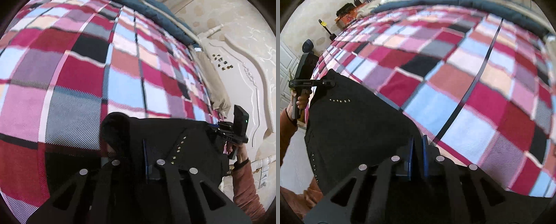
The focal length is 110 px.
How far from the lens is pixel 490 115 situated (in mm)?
129

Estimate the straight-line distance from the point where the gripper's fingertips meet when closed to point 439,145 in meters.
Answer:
0.028

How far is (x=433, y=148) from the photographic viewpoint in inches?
3.76

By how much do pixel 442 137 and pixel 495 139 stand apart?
0.079 metres

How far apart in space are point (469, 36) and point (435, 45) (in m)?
0.104

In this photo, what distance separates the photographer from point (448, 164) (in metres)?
0.070

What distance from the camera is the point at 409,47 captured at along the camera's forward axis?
0.222 meters

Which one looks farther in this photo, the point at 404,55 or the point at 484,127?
the point at 404,55

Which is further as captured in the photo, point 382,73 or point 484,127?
point 382,73

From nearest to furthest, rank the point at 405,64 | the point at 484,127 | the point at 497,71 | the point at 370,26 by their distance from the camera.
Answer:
the point at 484,127 < the point at 497,71 < the point at 405,64 < the point at 370,26

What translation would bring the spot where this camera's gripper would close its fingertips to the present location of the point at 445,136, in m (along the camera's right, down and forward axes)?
(0.035, -0.003, 0.006)

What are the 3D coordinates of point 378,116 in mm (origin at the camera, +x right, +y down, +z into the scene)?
(-66, 9, 170)

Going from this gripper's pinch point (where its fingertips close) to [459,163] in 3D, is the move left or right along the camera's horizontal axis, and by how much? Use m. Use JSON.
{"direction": "right", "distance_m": 0.052}

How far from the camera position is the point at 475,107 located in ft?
0.456

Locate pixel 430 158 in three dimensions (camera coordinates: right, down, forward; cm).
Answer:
(1.0, 3.9, 8.1)

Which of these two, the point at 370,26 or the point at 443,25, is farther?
the point at 370,26

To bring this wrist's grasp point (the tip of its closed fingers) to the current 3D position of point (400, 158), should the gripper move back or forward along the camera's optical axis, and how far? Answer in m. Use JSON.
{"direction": "back", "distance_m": 0.052}

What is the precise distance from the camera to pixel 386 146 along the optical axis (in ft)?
0.480

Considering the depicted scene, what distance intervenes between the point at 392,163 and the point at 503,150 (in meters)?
0.144

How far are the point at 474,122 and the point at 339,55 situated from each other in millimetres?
580

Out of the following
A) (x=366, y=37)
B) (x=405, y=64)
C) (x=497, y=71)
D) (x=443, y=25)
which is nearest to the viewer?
(x=497, y=71)

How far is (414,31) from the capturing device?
0.252m

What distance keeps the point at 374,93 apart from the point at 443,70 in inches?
5.32

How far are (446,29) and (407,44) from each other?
0.119 m

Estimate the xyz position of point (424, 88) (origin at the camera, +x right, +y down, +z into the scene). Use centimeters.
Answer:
(1.1, -3.7, 16.9)

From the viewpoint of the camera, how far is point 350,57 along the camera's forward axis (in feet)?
0.961

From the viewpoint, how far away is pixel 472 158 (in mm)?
115
